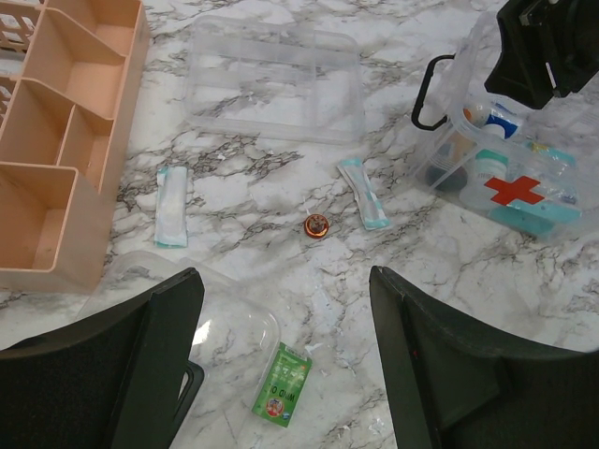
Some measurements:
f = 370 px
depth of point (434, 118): 473 mm
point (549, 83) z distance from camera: 327 mm
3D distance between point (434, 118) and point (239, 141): 254 mm
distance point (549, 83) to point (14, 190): 473 mm
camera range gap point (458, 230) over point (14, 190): 120 mm
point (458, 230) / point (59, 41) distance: 460 mm
